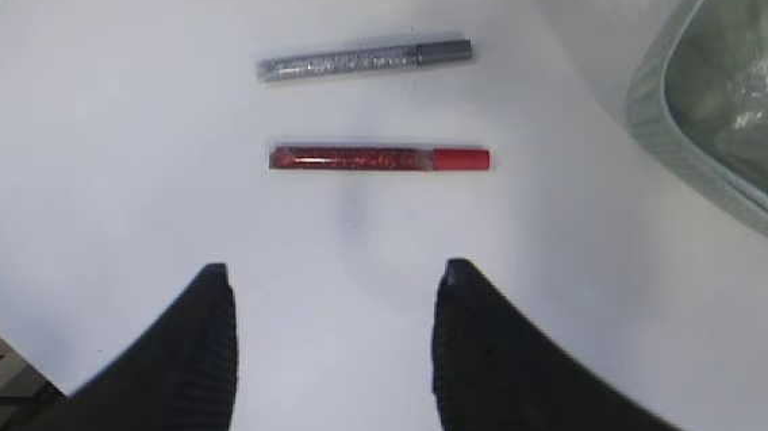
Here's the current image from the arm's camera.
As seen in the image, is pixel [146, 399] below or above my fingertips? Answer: Below
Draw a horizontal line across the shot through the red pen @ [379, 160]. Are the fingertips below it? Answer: Yes
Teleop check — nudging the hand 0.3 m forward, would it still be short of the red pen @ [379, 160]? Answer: No
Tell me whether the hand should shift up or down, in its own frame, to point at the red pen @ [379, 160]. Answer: down
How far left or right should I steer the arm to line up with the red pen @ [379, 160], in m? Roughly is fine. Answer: 0.03 right
